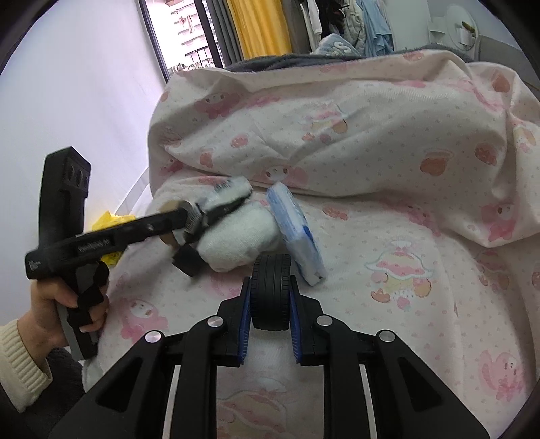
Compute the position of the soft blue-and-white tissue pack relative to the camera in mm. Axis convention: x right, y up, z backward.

(13, 7, -134)

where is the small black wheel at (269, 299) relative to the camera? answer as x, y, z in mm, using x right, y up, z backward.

(0, -37, -103)

